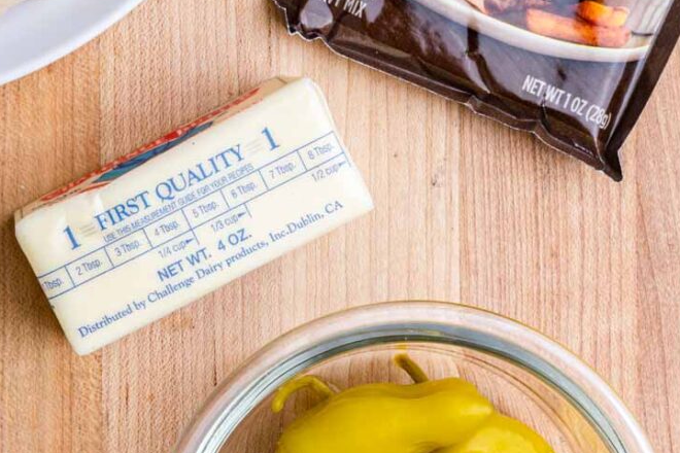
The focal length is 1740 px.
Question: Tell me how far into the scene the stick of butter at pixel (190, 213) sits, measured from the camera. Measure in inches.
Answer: Roughly 16.6 inches from the viewpoint.

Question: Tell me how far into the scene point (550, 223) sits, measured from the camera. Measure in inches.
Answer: Roughly 18.0 inches from the viewpoint.

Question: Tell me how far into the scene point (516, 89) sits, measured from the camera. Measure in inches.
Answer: Roughly 17.7 inches from the viewpoint.

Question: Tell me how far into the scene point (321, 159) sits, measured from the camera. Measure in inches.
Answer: Roughly 16.6 inches from the viewpoint.

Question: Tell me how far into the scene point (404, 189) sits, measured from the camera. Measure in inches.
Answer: Roughly 17.9 inches from the viewpoint.

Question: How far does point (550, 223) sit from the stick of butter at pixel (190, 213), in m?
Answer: Somewhere around 0.102 meters.

